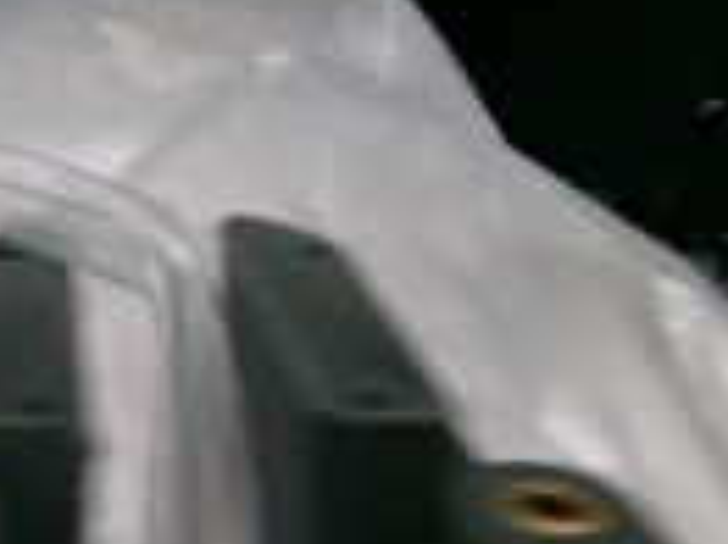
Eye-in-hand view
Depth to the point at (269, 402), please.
9.0cm

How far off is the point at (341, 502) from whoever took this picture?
8.0cm

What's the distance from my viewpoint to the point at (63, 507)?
8.0cm

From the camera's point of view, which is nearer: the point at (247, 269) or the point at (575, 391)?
the point at (247, 269)

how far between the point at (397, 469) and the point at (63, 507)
2.2cm

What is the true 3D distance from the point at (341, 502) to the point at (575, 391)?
30.4cm

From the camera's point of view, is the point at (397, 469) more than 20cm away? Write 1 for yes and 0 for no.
0

